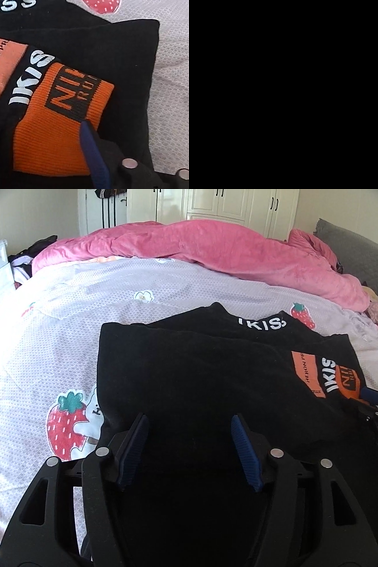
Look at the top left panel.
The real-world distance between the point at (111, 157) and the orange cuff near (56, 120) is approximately 6.0 centimeters.
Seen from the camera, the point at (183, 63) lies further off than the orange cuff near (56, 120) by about 7.8 centimeters.
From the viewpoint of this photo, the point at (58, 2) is 21.8 centimeters away.
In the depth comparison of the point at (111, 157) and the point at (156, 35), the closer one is the point at (111, 157).
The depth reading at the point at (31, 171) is 11.6 centimeters.
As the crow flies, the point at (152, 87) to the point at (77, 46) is 8.0 centimeters.
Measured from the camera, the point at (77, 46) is 17.5 centimeters away.
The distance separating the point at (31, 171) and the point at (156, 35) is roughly 16.3 centimeters.
